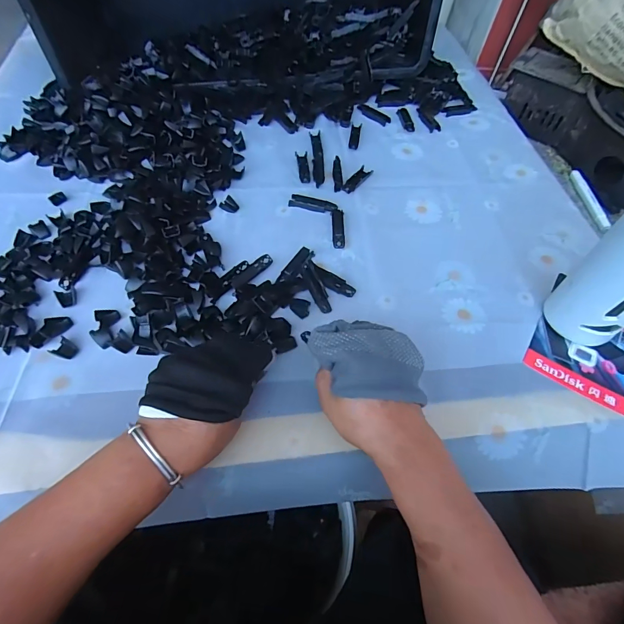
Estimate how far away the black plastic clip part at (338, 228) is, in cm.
48.9
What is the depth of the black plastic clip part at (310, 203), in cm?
51.7
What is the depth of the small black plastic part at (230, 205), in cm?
51.0
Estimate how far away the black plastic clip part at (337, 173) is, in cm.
54.7
